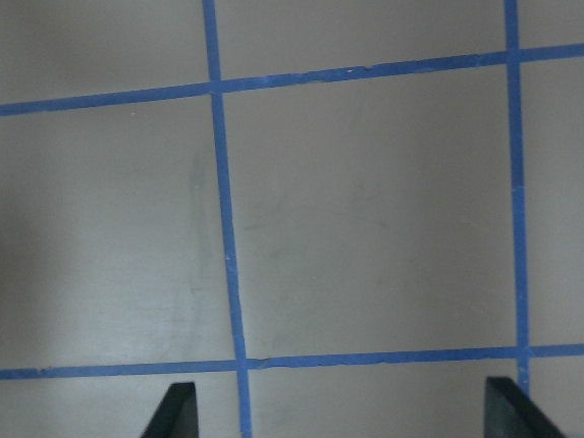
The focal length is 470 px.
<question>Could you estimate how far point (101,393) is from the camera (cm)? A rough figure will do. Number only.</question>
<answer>44</answer>
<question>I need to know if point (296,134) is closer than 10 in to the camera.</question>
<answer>no</answer>
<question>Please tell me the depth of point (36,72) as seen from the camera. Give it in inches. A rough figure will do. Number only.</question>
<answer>16</answer>
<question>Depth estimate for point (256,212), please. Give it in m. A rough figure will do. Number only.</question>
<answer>0.40</answer>
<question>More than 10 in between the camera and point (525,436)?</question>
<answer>no</answer>
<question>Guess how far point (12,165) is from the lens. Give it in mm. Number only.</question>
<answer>421</answer>
